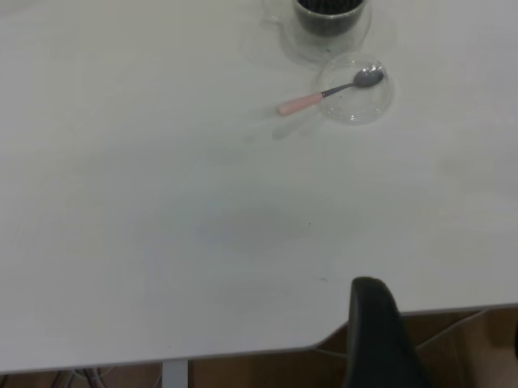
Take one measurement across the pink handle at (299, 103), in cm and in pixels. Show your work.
Real size ≈ 5.3 cm
Opposite edges: (277, 112), (321, 95)
Size in the image = √((321 − 277)² + (112 − 95)²) = 47 px
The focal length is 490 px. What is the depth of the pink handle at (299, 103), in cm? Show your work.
Distance from the camera = focal length × real size ÷ size in the image = 490 × 5.3 ÷ 47 = 55.3 cm
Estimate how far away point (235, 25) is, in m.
0.612
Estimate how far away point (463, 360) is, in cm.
110.8
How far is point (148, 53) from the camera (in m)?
0.597
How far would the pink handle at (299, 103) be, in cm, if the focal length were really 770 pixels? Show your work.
Distance from the camera = focal length × real size ÷ size in the image = 770 × 5.3 ÷ 47 = 86.8 cm
